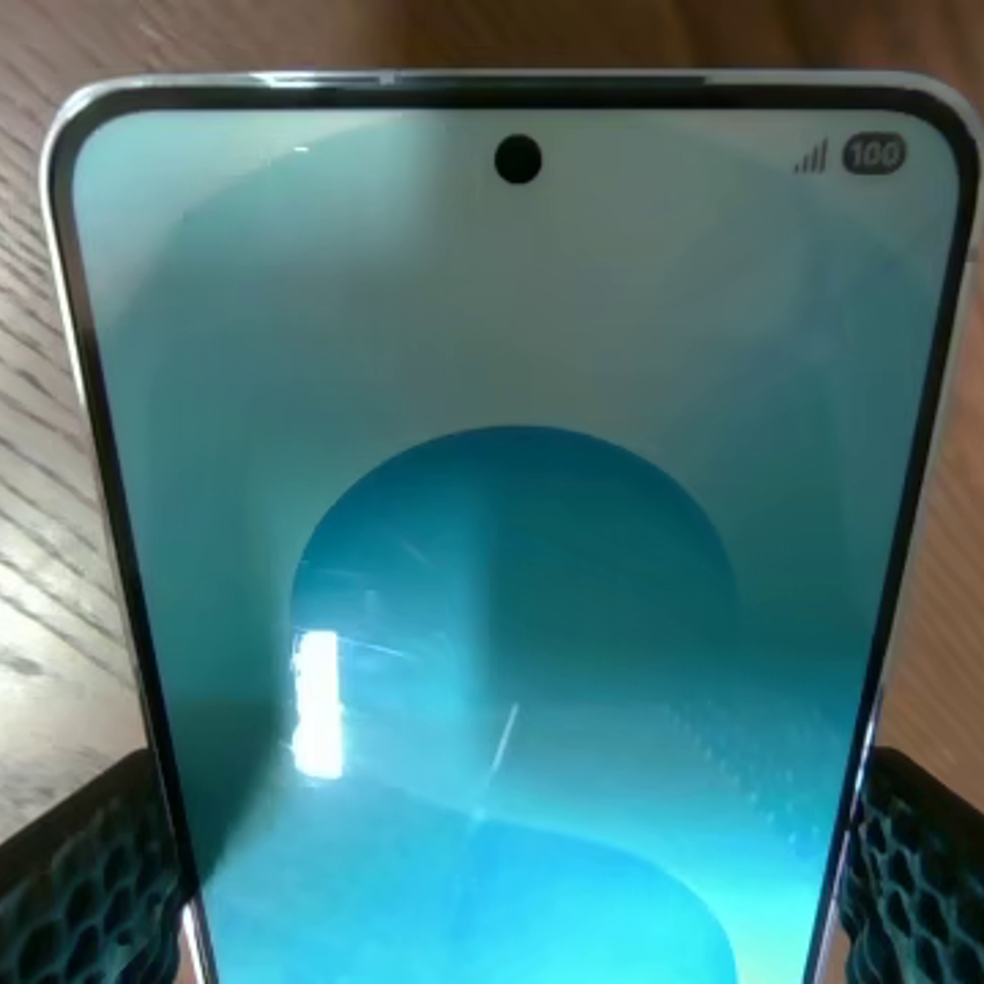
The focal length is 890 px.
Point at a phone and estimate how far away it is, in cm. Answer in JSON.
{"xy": [517, 323], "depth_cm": 6.8}
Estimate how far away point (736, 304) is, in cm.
6.7
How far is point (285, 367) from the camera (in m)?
0.069
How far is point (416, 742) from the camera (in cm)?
8.5
